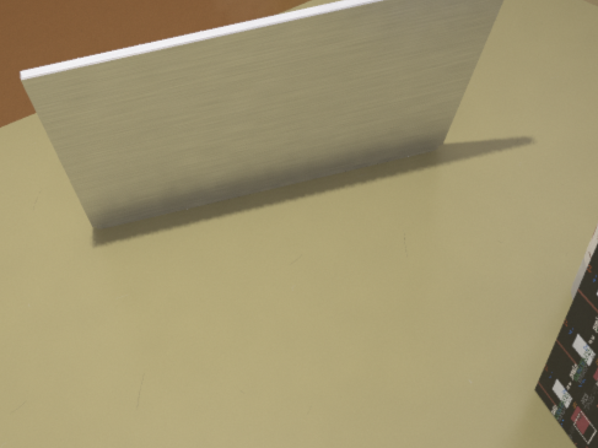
The point at (594,318) vs the laptop at (267,98): is the first one nearer the camera? (Y/N)
Answer: Y
What's the camera depth reading for the point at (197,185) in inches?
Answer: ~23.8 inches
the depth at the point at (60,119) in inches?
Answer: ~18.4 inches
In this photo, does the point at (425,169) lie less than 12 inches from the point the shot was taken from? (Y/N)
Answer: N
When you look at this picture and think about how far things are from the camera, which would you say is nearer, the point at (420,11) or the point at (167,198)?
Answer: the point at (420,11)
